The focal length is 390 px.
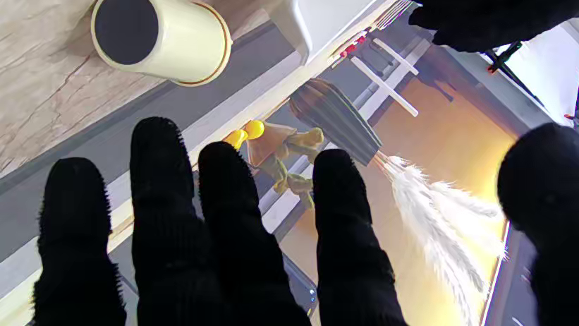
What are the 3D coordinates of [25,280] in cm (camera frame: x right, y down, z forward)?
(-28.6, 12.7, 40.0)

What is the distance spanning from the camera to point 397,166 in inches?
29.47

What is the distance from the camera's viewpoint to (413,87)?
0.960 m

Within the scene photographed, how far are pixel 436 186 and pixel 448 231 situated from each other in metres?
0.096

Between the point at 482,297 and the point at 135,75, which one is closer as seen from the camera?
the point at 135,75

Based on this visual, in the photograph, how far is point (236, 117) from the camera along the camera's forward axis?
635mm

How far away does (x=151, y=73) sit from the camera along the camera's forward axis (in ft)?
1.087

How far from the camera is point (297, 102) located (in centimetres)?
70.3

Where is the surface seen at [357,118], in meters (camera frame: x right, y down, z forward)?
(0.131, -0.087, 0.764)

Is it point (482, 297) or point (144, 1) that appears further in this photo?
point (482, 297)

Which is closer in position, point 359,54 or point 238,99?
point 238,99

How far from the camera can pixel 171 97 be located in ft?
1.956

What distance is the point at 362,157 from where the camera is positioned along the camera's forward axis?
70.9 centimetres

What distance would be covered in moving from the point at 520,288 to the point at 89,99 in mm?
775

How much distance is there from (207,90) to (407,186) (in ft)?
1.317

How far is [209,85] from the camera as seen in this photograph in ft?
2.103

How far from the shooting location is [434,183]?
0.782m

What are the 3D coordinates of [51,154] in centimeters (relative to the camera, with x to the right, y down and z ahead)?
(-30.4, -1.0, 47.0)

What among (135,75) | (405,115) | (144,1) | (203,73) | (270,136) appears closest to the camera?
(144,1)

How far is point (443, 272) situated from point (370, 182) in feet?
0.615

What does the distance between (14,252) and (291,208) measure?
13.90 inches

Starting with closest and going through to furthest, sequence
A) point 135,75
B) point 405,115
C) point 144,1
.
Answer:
point 144,1 < point 135,75 < point 405,115
